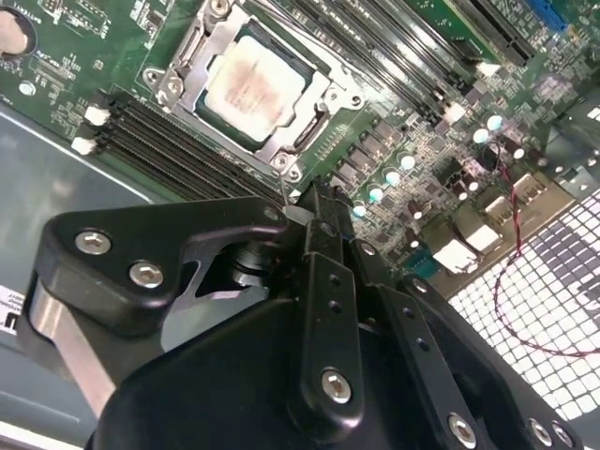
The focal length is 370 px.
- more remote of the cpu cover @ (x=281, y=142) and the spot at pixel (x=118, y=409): the cpu cover @ (x=281, y=142)
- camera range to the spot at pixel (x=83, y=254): 2.6in
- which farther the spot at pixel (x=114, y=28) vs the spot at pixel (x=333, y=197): the spot at pixel (x=114, y=28)
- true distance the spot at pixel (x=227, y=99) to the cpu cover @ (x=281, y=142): 1.4in
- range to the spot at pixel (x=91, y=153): 8.5in
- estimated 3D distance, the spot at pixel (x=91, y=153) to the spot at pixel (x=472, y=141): 8.7in
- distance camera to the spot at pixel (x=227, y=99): 7.6in
